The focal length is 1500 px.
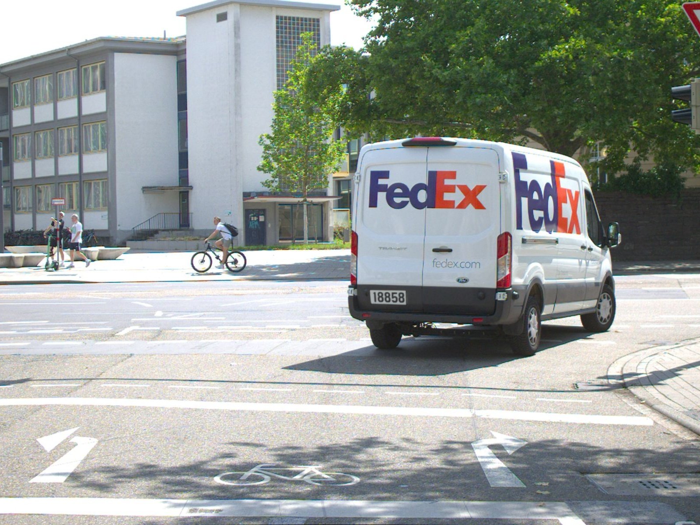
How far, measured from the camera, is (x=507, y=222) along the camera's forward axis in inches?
657

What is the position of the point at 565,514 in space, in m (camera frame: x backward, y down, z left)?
(-8.18, 1.36, -1.17)

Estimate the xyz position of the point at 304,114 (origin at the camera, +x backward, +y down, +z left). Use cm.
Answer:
(-6452, -631, 197)

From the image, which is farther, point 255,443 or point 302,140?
point 302,140

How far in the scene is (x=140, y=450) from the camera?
33.8ft

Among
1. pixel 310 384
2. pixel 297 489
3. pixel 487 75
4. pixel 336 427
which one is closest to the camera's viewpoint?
pixel 297 489

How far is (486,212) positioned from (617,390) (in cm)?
296

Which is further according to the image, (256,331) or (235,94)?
(235,94)

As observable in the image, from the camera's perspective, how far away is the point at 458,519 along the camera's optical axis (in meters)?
7.99

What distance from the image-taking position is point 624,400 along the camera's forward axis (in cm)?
1389

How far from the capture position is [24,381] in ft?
50.2

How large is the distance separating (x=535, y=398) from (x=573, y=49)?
31.0 m

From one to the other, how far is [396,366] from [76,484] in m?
8.16

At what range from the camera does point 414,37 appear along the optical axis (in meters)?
47.7

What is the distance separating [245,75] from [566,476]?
69.9m

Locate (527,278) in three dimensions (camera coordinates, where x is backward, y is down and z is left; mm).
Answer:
(-16945, 174, -2007)

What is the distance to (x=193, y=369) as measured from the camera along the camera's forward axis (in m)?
16.3

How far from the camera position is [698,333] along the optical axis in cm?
2123

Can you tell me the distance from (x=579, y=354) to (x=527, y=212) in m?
2.18

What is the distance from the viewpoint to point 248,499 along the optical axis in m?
8.55

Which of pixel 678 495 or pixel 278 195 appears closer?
pixel 678 495

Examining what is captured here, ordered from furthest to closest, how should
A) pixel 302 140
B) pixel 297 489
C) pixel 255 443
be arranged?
pixel 302 140
pixel 255 443
pixel 297 489

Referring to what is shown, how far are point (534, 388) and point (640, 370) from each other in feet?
6.68
